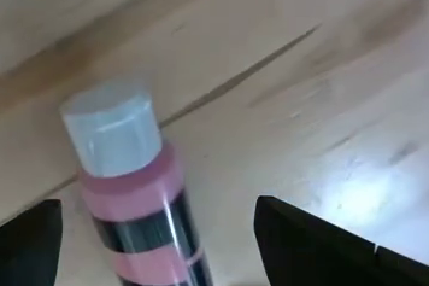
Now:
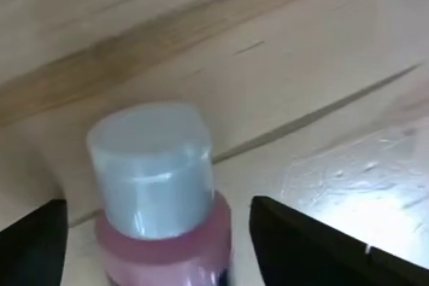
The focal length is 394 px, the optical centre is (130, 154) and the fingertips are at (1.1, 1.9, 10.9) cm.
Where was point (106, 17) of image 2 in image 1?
[63, 19]
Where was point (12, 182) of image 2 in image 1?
[10, 160]
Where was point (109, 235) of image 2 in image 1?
[86, 180]
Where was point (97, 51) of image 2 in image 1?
[58, 47]
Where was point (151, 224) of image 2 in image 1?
[115, 163]
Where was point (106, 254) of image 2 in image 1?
[87, 192]
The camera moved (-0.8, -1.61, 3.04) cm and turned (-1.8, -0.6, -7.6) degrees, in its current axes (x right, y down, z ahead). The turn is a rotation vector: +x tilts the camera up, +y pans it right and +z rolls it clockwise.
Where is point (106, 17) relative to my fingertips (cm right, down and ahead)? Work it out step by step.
Match in image 1: (63, 19)
Lens distortion: small
With the camera's turn undone = (63, 19) rotated by (1.8, 0.6, 7.6) degrees = (86, -2)
Shift in x = 86 - 106 = -20 px
Pixels from centre = 86 - 130 = -44 px
Depth = (focal length · move right - pixels from centre · move ahead) / shift = (394 · (-0.8) - (-44) · 3.04) / (-20) = (-315.2 - (-133.76)) / (-20) = -181.44 / (-20) = 9.1 cm
Right of the camera = (x - centre x) · depth / focal length = (106 - 130) · 9.1 / 394 = -0.6 cm
Down from the camera = (y - centre y) · depth / focal length = (17 - 154) · 9.1 / 394 = -3.2 cm
Offset = (right, down, depth) - fingertips = (-0.6, -3.2, 9.1) - (1.1, 1.9, 10.9) = (-1.7, -5.1, -1.8) cm
Would the fingertips close on that exact spot? no
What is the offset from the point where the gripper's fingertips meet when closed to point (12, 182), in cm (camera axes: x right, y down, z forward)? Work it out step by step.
Match in image 1: (10, 160)
Lens distortion: small
With the camera's turn undone = (10, 160) rotated by (1.8, 0.6, 7.6) degrees = (15, 132)
Shift in y = 132 - 182 = -50 px
Pixels from centre = 132 - 154 = -22 px
Depth = (focal length · move down - pixels from centre · move ahead) / shift = (394 · (-1.61) - (-22) · 3.04) / (-50) = (-634.34 - (-66.88)) / (-50) = -567.46 / (-50) = 11.3 cm
Right of the camera = (x - centre x) · depth / focal length = (12 - 130) · 11.3 / 394 = -3.4 cm
Down from the camera = (y - centre y) · depth / focal length = (182 - 154) · 11.3 / 394 = 0.8 cm
Offset = (right, down, depth) - fingertips = (-3.4, 0.8, 11.3) - (1.1, 1.9, 10.9) = (-4.5, -1.1, 0.4) cm
Would the fingertips close on that exact spot? maybe
